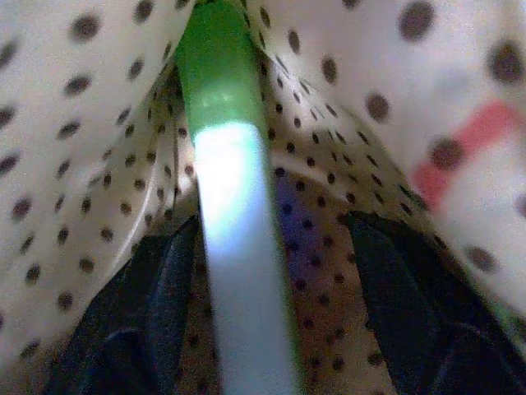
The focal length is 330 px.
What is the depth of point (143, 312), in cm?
6.2
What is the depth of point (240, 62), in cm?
9.0
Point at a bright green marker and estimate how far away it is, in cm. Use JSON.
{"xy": [215, 66], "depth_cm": 8.8}
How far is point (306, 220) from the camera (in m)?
0.11
